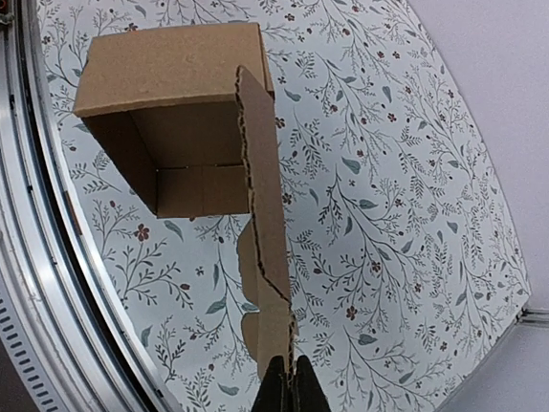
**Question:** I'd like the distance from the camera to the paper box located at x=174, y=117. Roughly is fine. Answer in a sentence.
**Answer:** In this image, the depth of the paper box located at x=174, y=117 is roughly 9 inches.

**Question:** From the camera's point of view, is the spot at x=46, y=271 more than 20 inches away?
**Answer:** no

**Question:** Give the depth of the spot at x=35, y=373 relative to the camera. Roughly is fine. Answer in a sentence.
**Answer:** The distance between the camera and the spot at x=35, y=373 comes out to 11 inches.

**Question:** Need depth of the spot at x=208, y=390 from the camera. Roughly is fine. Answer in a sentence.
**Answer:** The camera sees the spot at x=208, y=390 at a depth of 14 inches.

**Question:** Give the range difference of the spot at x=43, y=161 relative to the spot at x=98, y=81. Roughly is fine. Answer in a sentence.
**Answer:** Along the optical axis, the spot at x=43, y=161 lies beyond the spot at x=98, y=81 by 8 inches.

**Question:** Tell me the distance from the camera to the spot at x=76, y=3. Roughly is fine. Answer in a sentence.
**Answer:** The range from the camera to the spot at x=76, y=3 is 14 inches.

